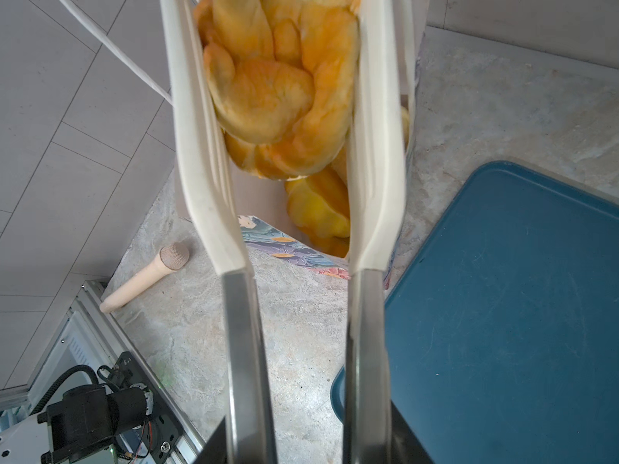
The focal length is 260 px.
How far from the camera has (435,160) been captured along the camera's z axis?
377 mm

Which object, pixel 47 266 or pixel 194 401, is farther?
pixel 47 266

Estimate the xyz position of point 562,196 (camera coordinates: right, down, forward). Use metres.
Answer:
(0.296, -0.038, 0.311)

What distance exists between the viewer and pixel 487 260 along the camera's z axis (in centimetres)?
32.1

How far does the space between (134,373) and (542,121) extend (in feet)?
2.452

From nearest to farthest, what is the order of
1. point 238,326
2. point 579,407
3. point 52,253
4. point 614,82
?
point 238,326 < point 579,407 < point 614,82 < point 52,253

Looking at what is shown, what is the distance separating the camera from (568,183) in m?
0.317

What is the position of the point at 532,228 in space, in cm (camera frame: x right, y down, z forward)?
(26.5, -0.2, 31.3)

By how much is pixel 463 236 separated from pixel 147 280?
21.19 inches

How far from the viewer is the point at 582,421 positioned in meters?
0.259

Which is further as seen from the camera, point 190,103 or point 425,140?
point 425,140

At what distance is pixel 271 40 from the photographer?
0.089 metres

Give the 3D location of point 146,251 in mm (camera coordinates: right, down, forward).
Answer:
(-345, 39, 546)

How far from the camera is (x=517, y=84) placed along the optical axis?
1.193 ft

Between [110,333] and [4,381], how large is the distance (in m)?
0.292

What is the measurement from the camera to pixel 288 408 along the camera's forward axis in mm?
373

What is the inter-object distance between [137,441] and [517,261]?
63.8 centimetres

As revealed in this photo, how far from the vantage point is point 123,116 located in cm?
51.8

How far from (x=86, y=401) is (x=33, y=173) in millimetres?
373

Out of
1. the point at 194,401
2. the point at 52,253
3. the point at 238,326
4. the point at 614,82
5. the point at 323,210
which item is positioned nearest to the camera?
the point at 238,326

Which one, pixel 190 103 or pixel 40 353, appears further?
pixel 40 353

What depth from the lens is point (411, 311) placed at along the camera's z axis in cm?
33.9

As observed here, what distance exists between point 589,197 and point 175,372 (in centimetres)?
64.3
